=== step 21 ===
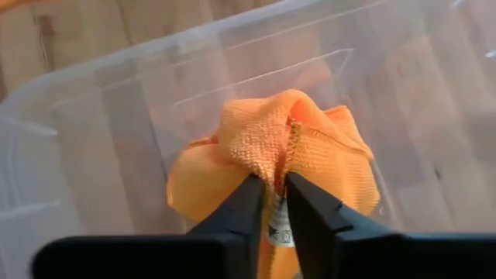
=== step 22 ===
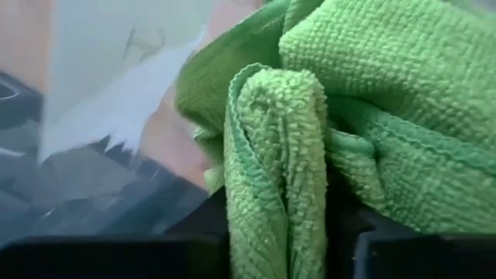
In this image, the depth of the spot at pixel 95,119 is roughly 20 centimeters.
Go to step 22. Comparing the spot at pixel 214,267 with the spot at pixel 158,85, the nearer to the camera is the spot at pixel 214,267.
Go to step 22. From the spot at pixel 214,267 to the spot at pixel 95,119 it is 20 centimeters.
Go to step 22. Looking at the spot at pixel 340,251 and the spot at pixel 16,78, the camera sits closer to the spot at pixel 340,251.
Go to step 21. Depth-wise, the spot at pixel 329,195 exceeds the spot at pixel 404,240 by 5 centimeters.
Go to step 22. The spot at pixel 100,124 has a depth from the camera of 20 centimeters.
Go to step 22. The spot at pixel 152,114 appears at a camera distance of 19 centimeters.
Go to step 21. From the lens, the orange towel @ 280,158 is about 11 centimeters away.
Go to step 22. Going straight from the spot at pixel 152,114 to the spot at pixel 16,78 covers 12 centimeters.
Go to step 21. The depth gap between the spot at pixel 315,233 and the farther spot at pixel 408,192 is 19 centimeters.
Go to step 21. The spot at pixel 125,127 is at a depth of 25 centimeters.
